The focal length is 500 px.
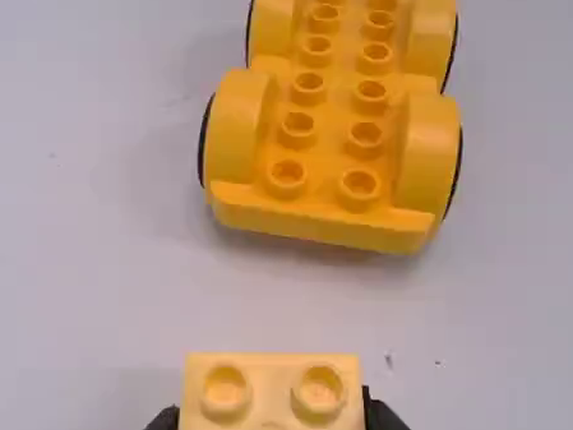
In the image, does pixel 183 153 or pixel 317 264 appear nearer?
pixel 317 264

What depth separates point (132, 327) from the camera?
115 millimetres

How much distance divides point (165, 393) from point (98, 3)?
0.510 feet

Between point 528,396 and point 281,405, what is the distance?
0.06 m

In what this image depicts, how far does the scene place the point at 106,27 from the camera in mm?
185

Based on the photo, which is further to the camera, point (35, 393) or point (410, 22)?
point (410, 22)

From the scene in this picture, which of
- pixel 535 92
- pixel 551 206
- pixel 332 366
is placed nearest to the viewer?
pixel 332 366

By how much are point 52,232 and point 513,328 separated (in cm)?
11.9

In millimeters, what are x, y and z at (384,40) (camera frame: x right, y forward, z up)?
(28, 149, 50)

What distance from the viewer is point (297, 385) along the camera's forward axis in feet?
0.28

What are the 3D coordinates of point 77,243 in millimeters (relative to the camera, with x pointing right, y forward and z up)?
(-55, 128, -7)

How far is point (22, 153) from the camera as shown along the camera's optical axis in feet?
0.48

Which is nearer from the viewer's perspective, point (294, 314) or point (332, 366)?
point (332, 366)

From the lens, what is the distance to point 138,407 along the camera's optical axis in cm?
10.4

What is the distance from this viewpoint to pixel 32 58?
17.3 centimetres

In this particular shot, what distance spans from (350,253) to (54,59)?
0.12m

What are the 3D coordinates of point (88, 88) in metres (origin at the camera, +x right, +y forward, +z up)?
(-0.065, 0.164, 0.041)

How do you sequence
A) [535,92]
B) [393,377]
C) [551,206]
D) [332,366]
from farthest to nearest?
[535,92], [551,206], [393,377], [332,366]

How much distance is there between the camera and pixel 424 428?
0.10 meters

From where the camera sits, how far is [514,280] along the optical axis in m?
0.13

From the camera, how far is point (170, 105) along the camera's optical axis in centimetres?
16.1

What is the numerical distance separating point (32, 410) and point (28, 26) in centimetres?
14.3

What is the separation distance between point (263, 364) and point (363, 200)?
4.2cm
